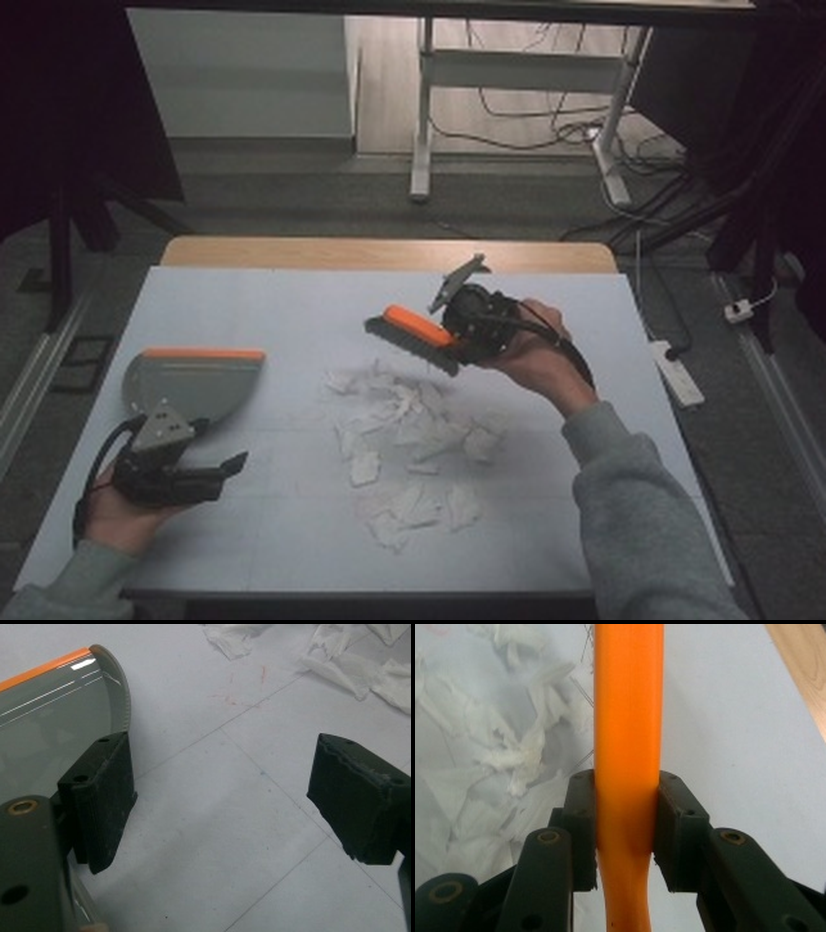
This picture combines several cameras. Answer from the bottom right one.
The nearer to the camera, of point (527, 763) and the orange brush handle at (628, 733), is the orange brush handle at (628, 733).
Of the pair point (716, 792) and point (587, 788), the one farther out is point (716, 792).
The camera sees point (447, 905) at a depth of 5.1 centimeters.
For point (760, 712) versus point (621, 661), closer to the camera is point (621, 661).
From the viewpoint of this photo, point (578, 845) is 7.7 centimeters away.
The Euclidean distance from point (760, 712) to the orange brush handle at (628, 733) measures 21.0 centimeters.
